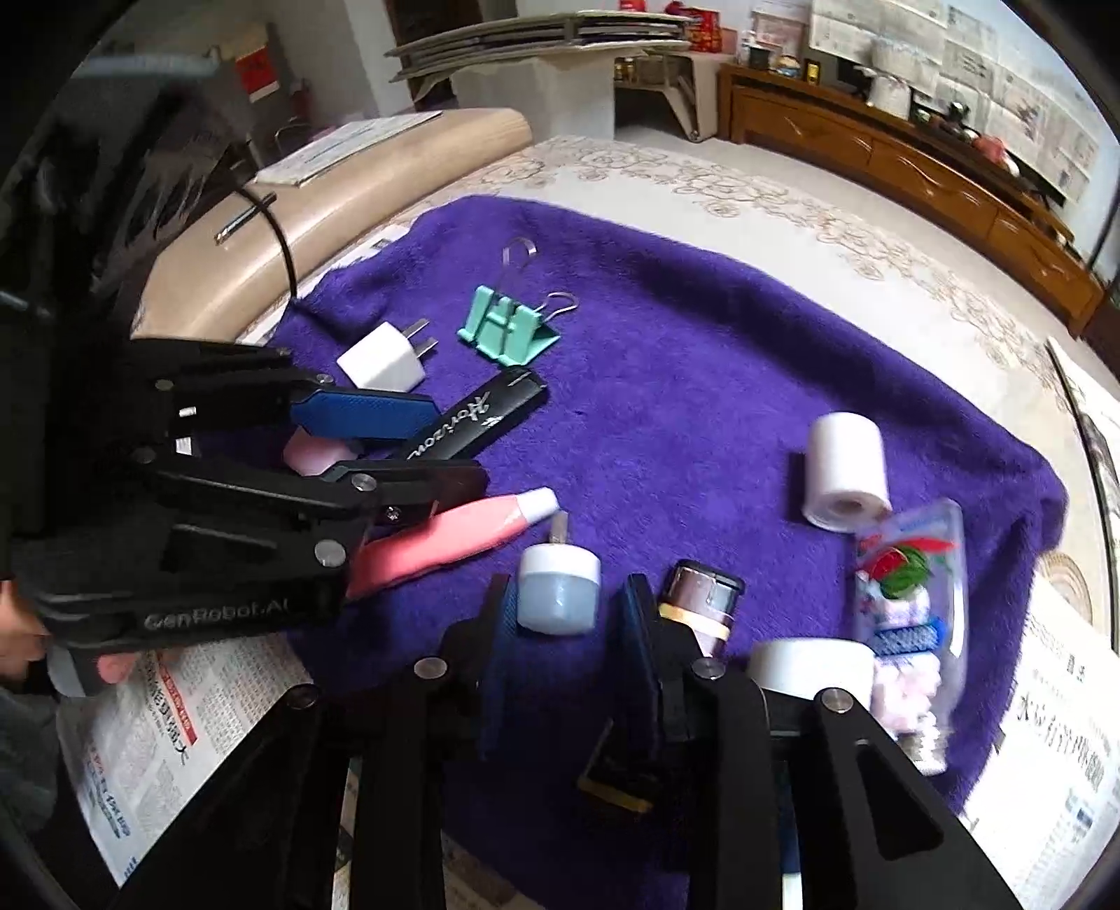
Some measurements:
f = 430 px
Input: Tell me the x, y and z of the pink tube as seen from the camera, in cm, with x right, y down, z forward.
Output: -3.3, 1.8, 13.4
Input: Report x, y, z in cm for the small white-and-blue USB plug, relative to the camera, with axes x right, y down, z forward.
Output: -0.2, 2.8, 10.8
Input: position of the brown cylinder wrt camera, x right, y down, z forward, units cm?
Output: 3.8, 3.4, 11.7
Input: How is the white tape roll positioned relative to the camera? Give its x, y, z in cm, where the axes are x right, y down, z forward.
Output: 5.8, 4.4, 8.3
